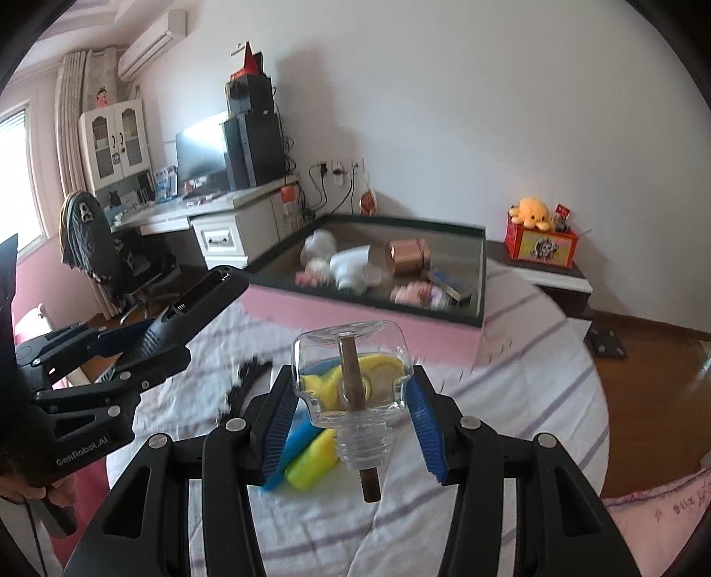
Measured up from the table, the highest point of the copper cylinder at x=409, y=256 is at 5 centimeters.
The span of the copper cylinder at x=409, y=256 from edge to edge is 6 centimeters.
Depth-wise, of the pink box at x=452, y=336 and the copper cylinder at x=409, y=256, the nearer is the pink box.
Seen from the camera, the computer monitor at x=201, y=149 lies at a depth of 128 centimeters.
